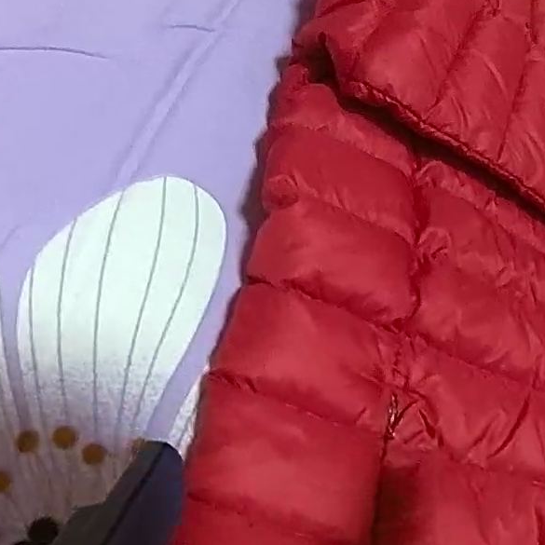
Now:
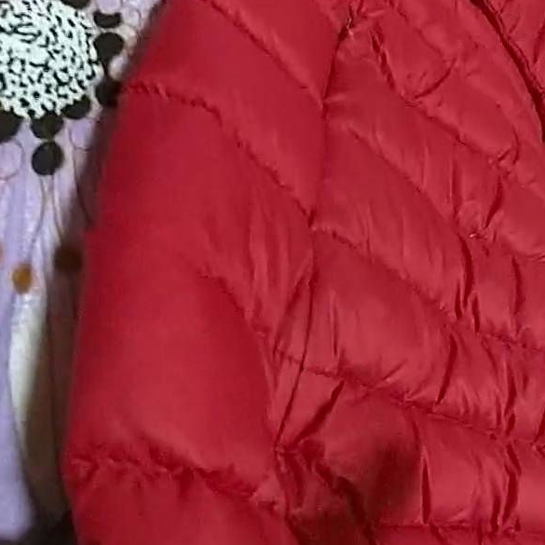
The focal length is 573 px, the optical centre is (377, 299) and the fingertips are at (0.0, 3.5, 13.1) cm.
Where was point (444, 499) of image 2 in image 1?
out of view
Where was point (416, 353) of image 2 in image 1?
out of view
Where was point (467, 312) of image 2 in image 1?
out of view
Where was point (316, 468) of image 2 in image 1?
out of view
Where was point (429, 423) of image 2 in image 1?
out of view
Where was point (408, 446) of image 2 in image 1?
out of view
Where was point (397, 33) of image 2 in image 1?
[455, 389]
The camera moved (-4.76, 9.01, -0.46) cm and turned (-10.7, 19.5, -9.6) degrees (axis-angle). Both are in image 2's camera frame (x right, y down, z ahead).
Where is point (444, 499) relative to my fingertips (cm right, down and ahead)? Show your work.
In image 1: out of view, so can't triangulate
Estimated depth ≈ 14.6 cm
Right of the camera ≈ 1.8 cm
Down from the camera ≈ 5.4 cm
Offset = (right, down, depth) - fingertips = (1.8, 5.4, 14.6) - (0.0, 3.5, 13.1) = (1.8, 1.9, 1.5) cm
Between the fingers? no
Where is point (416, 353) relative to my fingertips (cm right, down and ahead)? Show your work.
In image 1: out of view, so can't triangulate
Estimated depth ≈ 15.6 cm
Right of the camera = (x - centre x) × depth / focal length = (416 - 377) × 15.6 / 573 = 1.1 cm
Down from the camera = (y - centre y) × depth / focal length = (353 - 299) × 15.6 / 573 = 1.5 cm
Offset = (right, down, depth) - fingertips = (1.1, 1.5, 15.6) - (0.0, 3.5, 13.1) = (1.1, -2.0, 2.5) cm
Between the fingers? no
